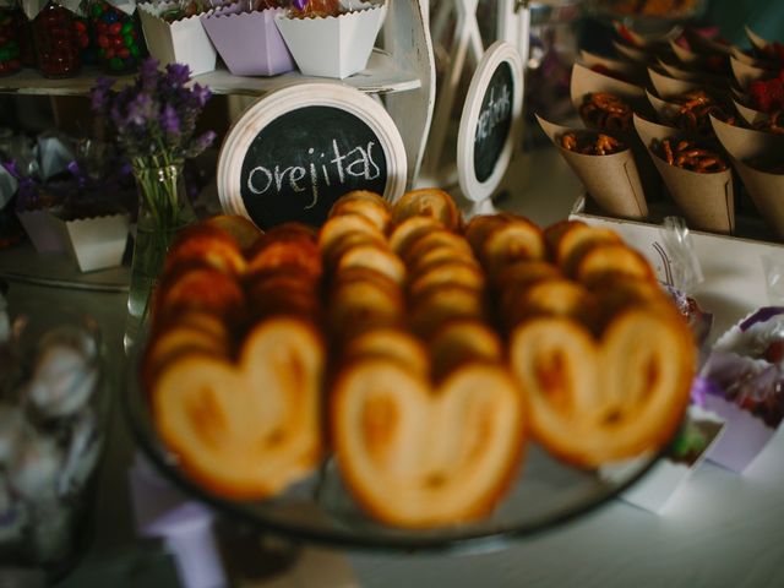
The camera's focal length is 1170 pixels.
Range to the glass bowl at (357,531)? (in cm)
It's about 58.4cm away.
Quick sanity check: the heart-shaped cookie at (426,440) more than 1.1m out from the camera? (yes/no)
no
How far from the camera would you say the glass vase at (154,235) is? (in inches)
The depth is 32.7in.
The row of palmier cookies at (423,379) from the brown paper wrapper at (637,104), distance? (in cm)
It's about 48.6cm.
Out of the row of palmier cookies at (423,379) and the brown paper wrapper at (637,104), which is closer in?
the row of palmier cookies
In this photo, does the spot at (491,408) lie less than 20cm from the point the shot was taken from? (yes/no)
no
